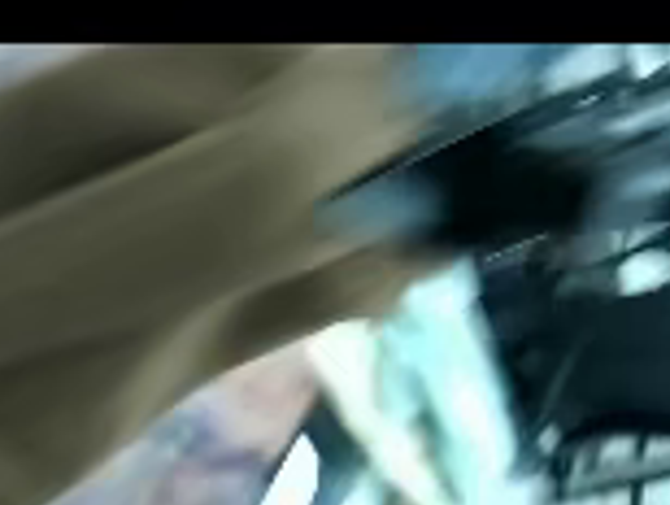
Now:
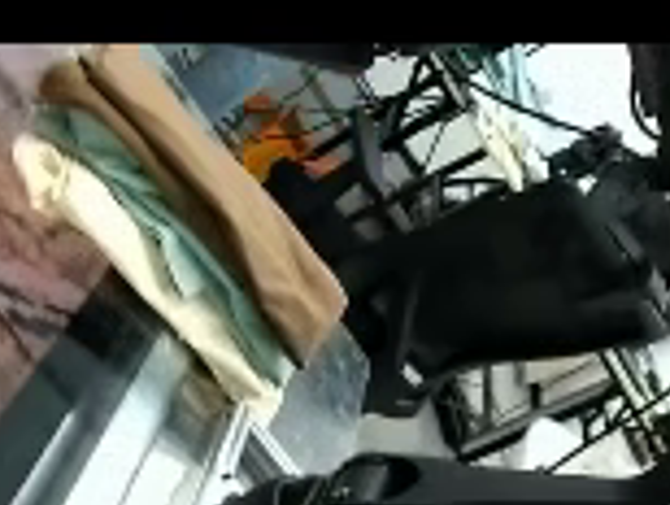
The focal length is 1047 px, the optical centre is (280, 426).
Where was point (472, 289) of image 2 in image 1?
[630, 363]
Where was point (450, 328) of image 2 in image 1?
[599, 396]
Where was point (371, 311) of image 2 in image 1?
[521, 365]
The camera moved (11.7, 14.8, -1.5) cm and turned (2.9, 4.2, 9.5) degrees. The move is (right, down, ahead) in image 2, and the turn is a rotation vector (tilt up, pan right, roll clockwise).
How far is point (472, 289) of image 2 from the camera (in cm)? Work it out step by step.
Match in image 1: (630, 363)
Lens distortion: small
With the camera's turn undone = (630, 363) rotated by (-2.9, -4.2, -9.5) degrees = (536, 367)
Disparity in y = 367 - 289 = 78 px
Pixels from centre = 367 - 426 = -59 px
Depth = (focal length × move down - pixels from centre × move ahead) / disparity = (1047 × 14.8 - (-59) × (-1.5)) / 78 = (15495.6 - 88.5) / 78 = 15407.1 / 78 = 197.5 cm
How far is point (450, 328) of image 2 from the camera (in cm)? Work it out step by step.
Match in image 1: (599, 396)
Lens distortion: small
With the camera's turn undone = (599, 396) rotated by (-2.9, -4.2, -9.5) degrees = (512, 404)
Disparity in y = 404 - 328 = 76 px
Pixels from centre = 404 - 426 = -22 px
Depth = (focal length × move down - pixels from centre × move ahead) / disparity = (1047 × 14.8 - (-22) × (-1.5)) / 76 = (15495.6 - 33) / 76 = 15462.6 / 76 = 203.5 cm
